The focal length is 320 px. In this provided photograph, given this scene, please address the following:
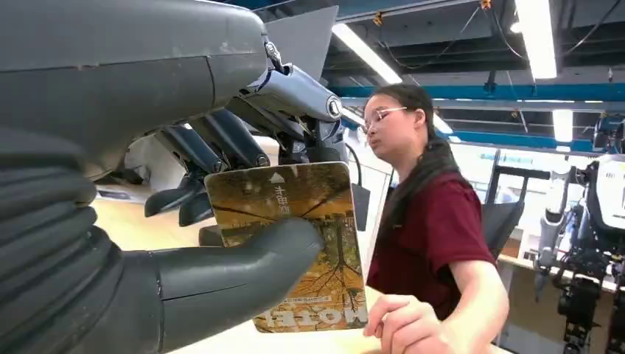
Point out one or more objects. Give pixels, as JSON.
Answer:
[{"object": "yellow-brown card", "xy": [337, 254]}]

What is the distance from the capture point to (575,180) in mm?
1713
